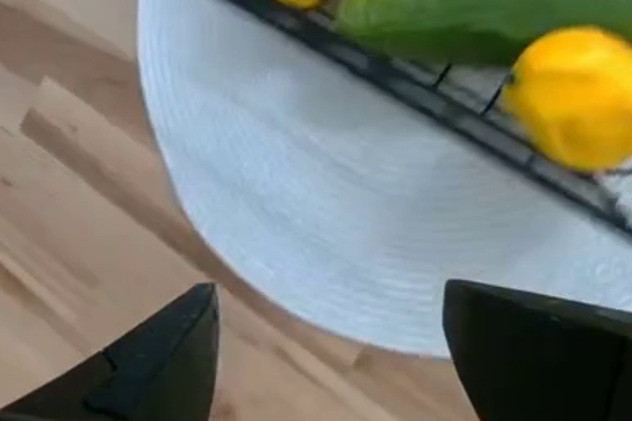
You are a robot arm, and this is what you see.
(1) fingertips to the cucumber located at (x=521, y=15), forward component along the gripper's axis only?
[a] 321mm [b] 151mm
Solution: b
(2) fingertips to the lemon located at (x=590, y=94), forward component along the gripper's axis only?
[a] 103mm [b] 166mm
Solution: a
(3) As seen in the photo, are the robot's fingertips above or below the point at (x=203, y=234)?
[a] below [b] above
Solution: a
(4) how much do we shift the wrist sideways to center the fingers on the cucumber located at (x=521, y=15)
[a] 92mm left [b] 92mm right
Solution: b
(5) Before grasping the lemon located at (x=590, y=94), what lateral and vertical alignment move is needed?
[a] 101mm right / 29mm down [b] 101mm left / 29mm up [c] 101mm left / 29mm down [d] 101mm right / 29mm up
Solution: d
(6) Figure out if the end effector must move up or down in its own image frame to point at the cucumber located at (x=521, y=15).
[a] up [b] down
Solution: a
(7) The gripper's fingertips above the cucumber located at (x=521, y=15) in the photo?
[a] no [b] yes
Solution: a
